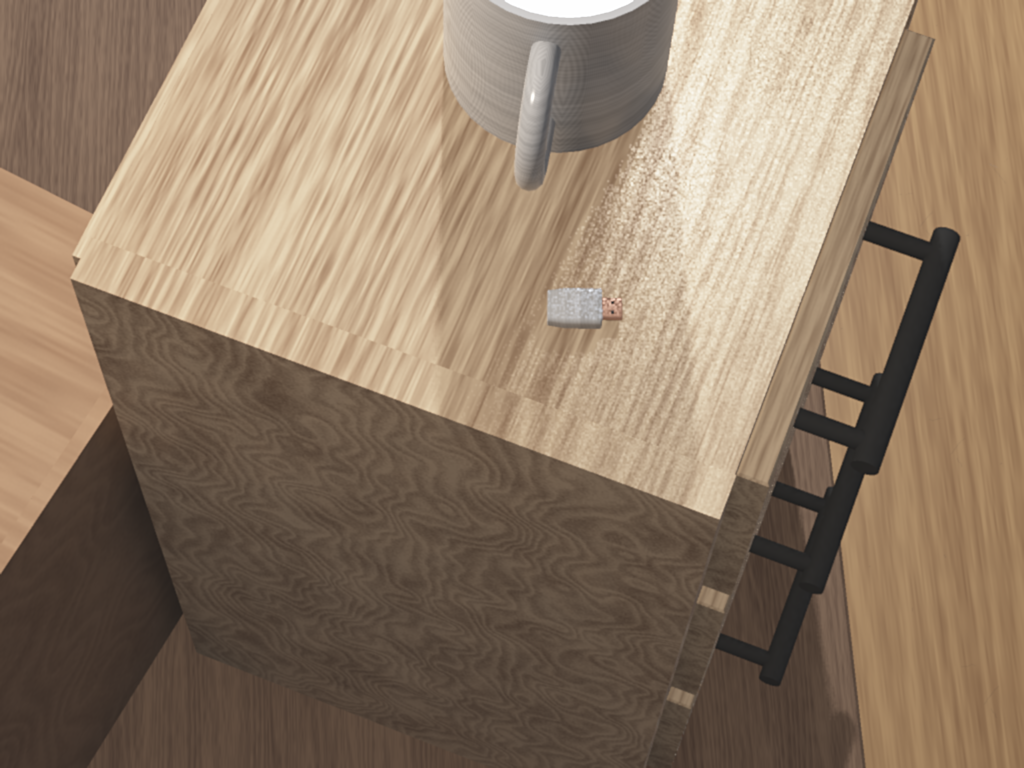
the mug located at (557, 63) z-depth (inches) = 29.3
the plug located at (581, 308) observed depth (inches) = 30.7
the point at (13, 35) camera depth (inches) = 52.2
